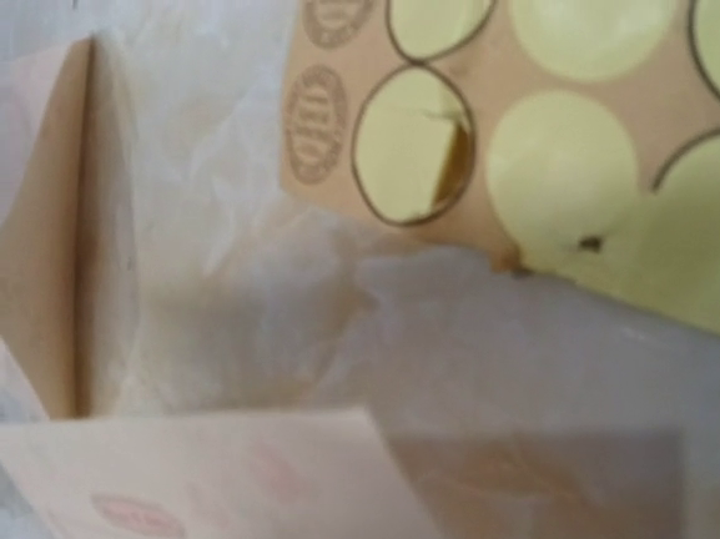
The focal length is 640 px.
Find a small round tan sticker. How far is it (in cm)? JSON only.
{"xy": [317, 109], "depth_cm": 12.8}
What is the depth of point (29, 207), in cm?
19.4
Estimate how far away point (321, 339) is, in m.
0.138
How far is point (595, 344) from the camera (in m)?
0.098
